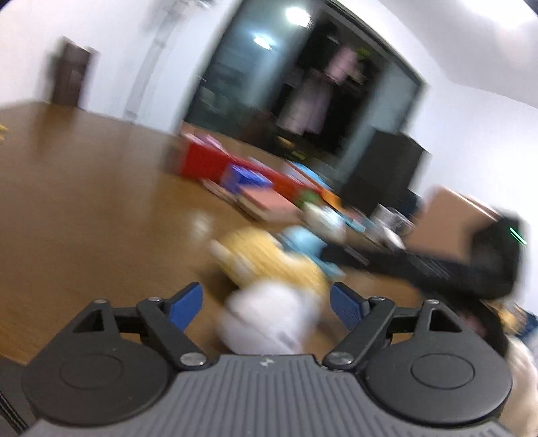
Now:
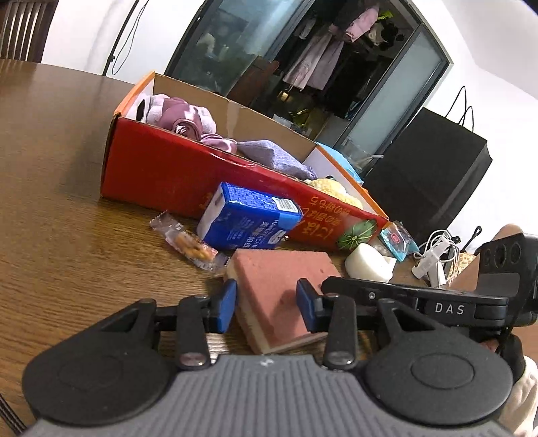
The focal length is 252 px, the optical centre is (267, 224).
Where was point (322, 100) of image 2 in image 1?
[318, 141]
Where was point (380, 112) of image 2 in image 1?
hidden
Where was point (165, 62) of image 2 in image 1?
[177, 117]
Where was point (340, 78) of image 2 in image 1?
[331, 118]
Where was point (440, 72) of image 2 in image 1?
[419, 97]
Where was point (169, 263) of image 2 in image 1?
[211, 196]
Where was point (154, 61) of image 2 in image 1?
[167, 117]
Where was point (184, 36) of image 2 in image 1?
[190, 94]
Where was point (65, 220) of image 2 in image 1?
[166, 179]
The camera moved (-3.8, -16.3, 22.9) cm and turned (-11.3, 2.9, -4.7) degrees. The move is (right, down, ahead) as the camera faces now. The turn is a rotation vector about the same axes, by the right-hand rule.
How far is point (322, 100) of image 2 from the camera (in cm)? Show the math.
Same point in image 1: (318, 141)
Lens distortion: too large to triangulate
Depth by eye ≈ 301.7 cm
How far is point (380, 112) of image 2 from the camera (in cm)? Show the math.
Same point in image 1: hidden, so can't triangulate
Depth by eye ≈ 216.6 cm
